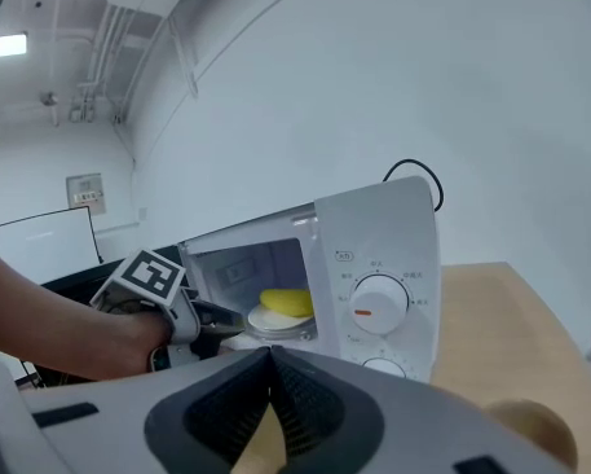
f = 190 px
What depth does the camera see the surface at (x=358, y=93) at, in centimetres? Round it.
About 59 centimetres.
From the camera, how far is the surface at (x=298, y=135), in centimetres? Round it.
About 74 centimetres.
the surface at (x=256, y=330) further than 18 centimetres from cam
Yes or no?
Yes.
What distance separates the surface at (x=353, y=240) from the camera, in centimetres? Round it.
About 13 centimetres.
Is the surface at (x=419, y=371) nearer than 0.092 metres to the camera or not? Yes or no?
No.
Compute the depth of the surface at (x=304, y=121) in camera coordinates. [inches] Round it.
About 28 inches.
